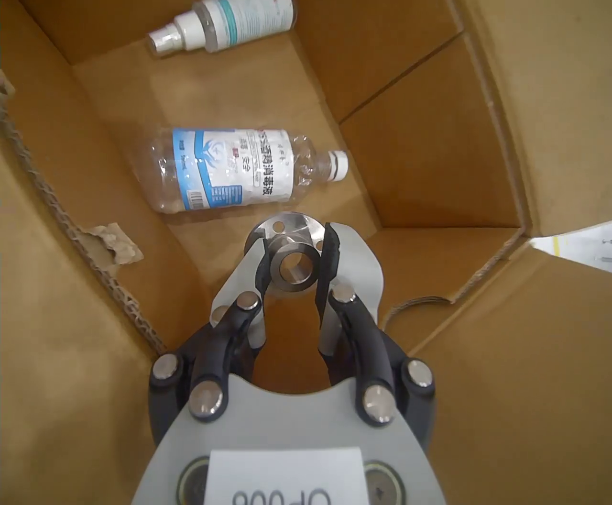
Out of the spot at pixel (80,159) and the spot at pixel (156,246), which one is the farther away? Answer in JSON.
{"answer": "spot at pixel (156,246)"}

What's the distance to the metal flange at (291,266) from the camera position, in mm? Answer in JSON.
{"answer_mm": 134}

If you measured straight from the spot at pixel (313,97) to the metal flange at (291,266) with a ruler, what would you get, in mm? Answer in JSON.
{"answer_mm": 223}

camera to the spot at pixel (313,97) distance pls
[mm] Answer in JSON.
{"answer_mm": 258}

